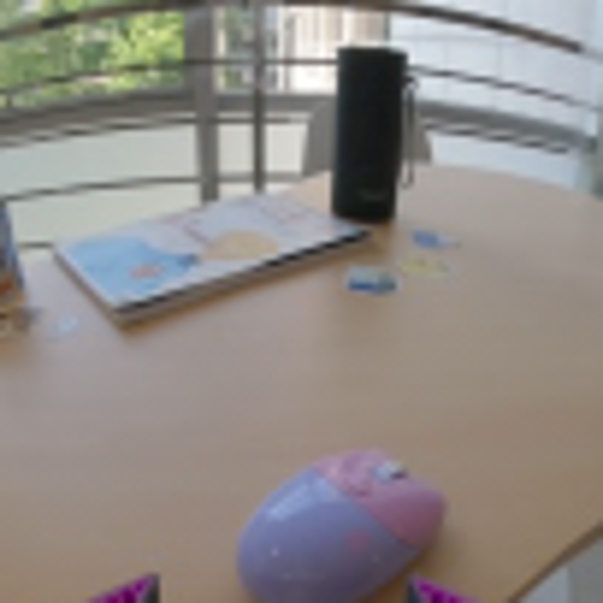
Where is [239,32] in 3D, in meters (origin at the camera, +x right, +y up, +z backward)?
(-0.189, 0.902, -1.534)

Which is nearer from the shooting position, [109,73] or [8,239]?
[8,239]

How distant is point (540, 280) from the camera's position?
502 millimetres

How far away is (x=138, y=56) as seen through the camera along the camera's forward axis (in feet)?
5.107

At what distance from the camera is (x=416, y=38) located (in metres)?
1.578

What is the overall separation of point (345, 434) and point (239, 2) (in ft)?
5.227

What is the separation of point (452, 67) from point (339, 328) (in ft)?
5.230

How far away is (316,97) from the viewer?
1662mm

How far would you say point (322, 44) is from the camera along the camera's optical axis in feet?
5.109

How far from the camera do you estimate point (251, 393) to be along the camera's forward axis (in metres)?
0.319

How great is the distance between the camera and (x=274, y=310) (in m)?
0.414

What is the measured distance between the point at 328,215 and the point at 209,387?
32.6 cm

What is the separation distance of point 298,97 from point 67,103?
805 millimetres

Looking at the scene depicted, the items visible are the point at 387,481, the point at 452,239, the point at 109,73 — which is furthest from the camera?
the point at 109,73

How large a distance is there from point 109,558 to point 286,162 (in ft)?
5.378

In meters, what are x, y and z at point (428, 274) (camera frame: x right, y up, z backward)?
(0.122, 0.028, -0.489)

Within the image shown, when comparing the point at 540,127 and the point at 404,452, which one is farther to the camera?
the point at 540,127

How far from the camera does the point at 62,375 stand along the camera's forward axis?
0.329 metres

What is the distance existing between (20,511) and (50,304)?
0.771 feet

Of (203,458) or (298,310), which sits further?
(298,310)

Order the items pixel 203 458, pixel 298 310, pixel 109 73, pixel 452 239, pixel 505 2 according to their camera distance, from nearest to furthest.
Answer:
1. pixel 203 458
2. pixel 298 310
3. pixel 452 239
4. pixel 109 73
5. pixel 505 2

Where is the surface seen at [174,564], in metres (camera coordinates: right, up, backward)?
(-0.057, -0.116, -0.205)

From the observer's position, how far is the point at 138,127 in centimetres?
165.5
